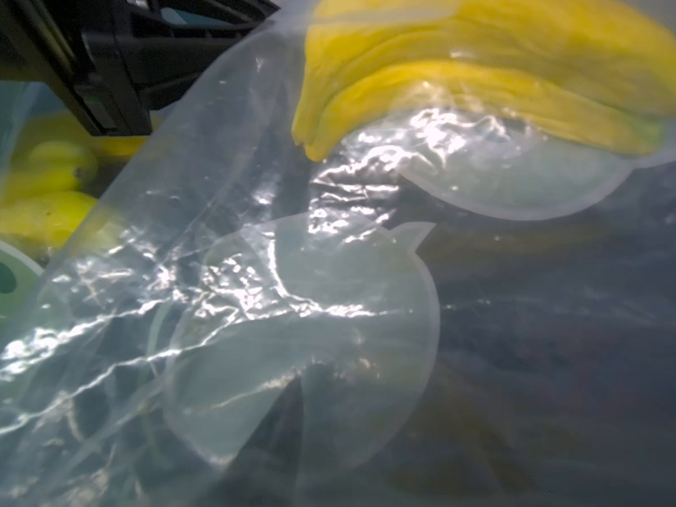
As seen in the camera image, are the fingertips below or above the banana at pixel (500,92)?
below
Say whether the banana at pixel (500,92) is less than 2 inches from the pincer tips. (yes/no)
no
